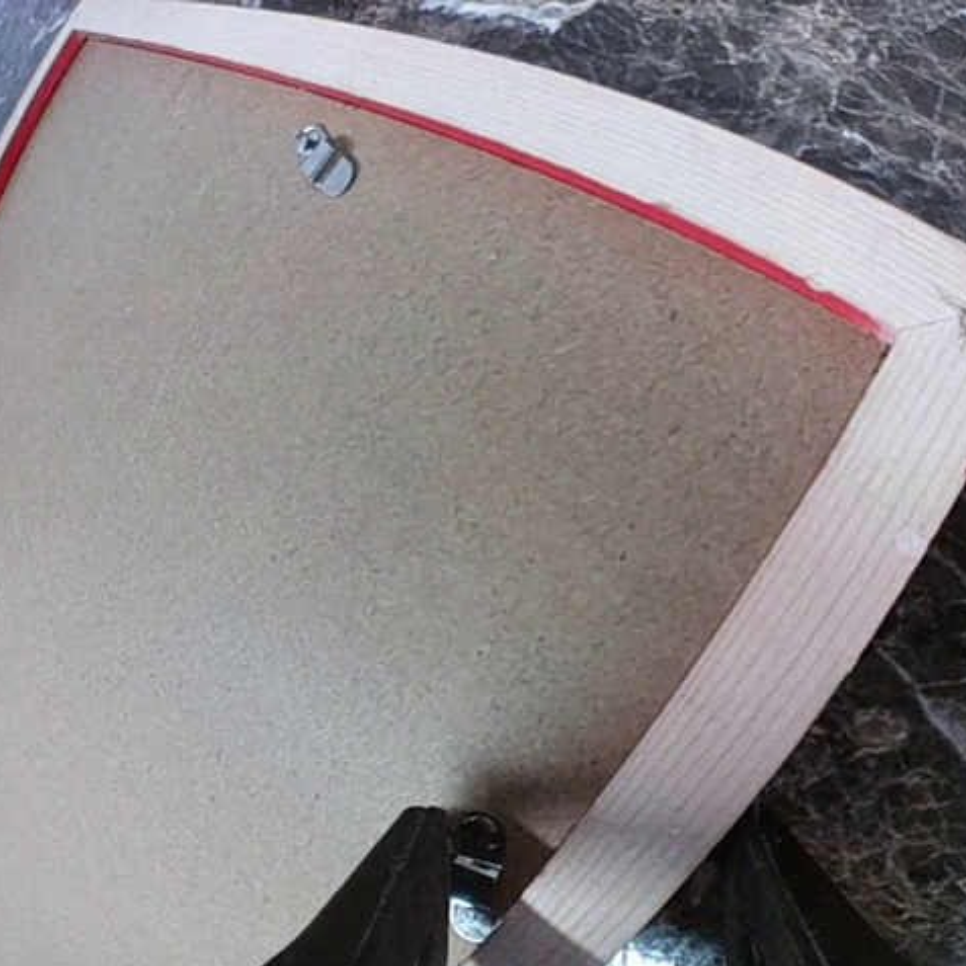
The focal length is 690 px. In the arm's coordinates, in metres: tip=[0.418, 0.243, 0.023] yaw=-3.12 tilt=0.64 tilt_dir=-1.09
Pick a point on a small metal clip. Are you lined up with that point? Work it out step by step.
Small metal clip: at (323, 163)
Going straight down, the gripper lands at: (587, 839)
Offset right in the picture ≈ -0.054 m
Offset up in the picture ≈ 0.121 m
Picture right, in the arm's axes = (cos(yaw), sin(yaw)) = (cos(-3.12), sin(-3.12)) = (-1.000, -0.022)
Picture up, in the arm's axes = (-sin(yaw), cos(yaw)) = (0.022, -1.000)
Move = offset right * picture right + offset up * picture up = -0.054 * (-1.000, -0.022) + 0.121 * (0.022, -1.000) = (0.057, -0.120) m
New position = tip + move = (0.418, 0.243) + (0.057, -0.120) = (0.475, 0.123) m
Distance to move = sqrt(0.057^2 + (-0.120)^2) = 0.133 m
Lined up (within 0.02 m)? 0.133 >= 0.02, so no
